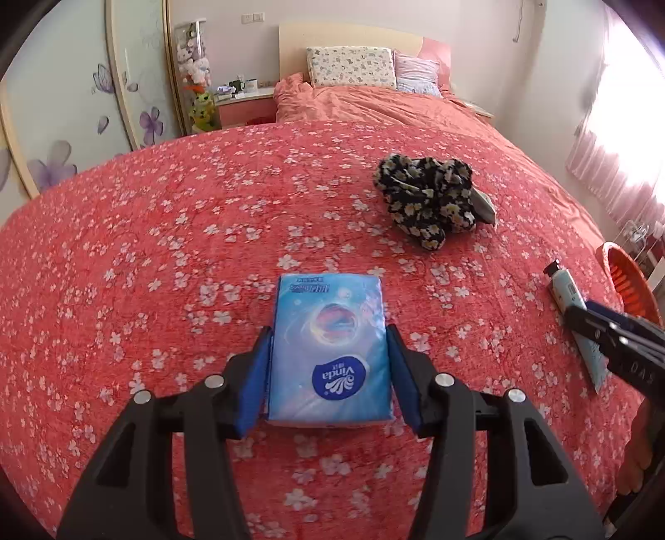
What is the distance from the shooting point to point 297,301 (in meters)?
0.12

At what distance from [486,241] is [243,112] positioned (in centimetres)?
179.6

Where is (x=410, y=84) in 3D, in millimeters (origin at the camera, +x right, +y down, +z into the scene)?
(611, -1431, 1515)

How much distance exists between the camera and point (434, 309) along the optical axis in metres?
0.14

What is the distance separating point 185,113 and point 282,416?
7.343ft

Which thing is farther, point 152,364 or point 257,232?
point 257,232

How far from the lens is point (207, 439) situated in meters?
0.05

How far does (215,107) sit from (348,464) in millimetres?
2015

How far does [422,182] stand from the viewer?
15.6cm

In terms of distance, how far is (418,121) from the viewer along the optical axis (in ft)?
3.58

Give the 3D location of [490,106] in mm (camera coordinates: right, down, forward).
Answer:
(1751, -1812, 1968)

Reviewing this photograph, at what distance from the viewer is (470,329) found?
0.13 meters

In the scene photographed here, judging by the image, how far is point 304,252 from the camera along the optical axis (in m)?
0.17

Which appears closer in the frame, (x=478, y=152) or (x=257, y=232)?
(x=257, y=232)

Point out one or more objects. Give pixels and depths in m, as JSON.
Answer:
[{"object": "blue Vinda tissue pack", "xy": [330, 345], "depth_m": 0.103}, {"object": "red flowered bedspread", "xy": [207, 249], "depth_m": 0.163}, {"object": "nightstand", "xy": [245, 103], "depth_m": 1.385}]

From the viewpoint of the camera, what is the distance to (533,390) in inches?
4.20

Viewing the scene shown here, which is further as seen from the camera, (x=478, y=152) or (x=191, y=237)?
(x=478, y=152)

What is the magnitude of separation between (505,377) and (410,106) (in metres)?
1.69
